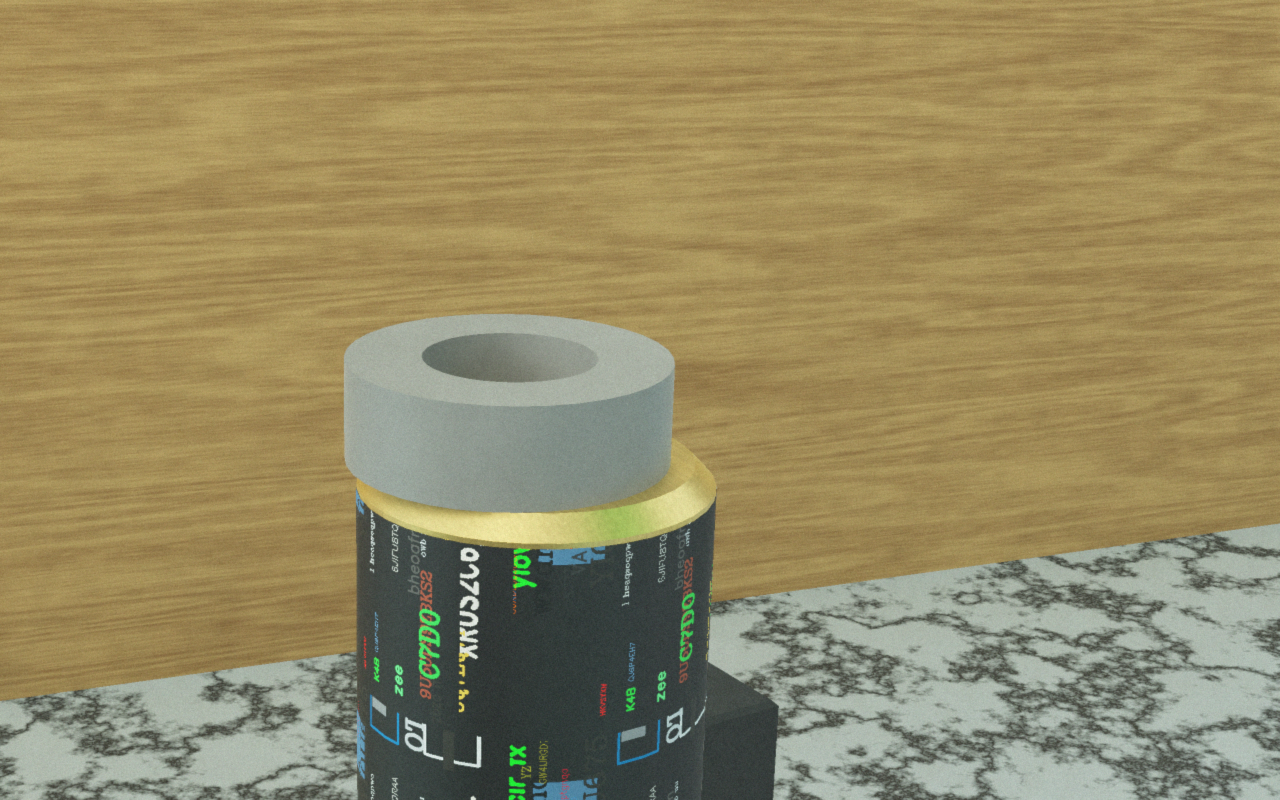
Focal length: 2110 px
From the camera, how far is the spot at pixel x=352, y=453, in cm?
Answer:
37.3
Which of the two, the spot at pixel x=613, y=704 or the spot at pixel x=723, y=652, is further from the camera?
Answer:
spot at pixel x=723, y=652
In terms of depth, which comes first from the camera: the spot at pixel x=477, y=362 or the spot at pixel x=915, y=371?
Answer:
spot at pixel x=477, y=362
